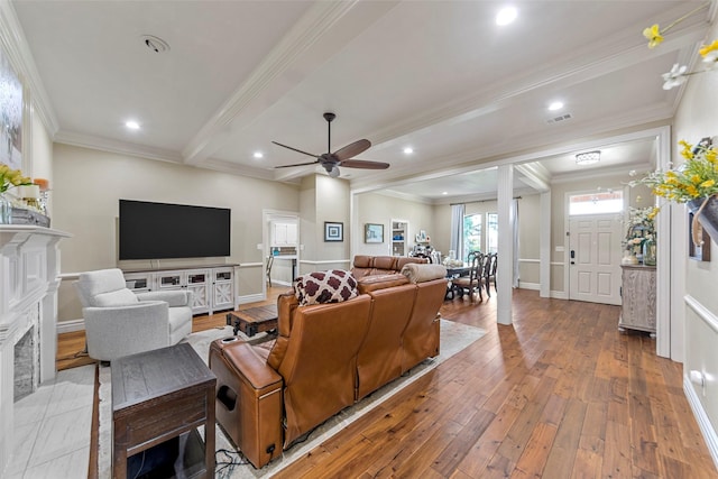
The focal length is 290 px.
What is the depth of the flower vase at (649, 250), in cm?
403.5
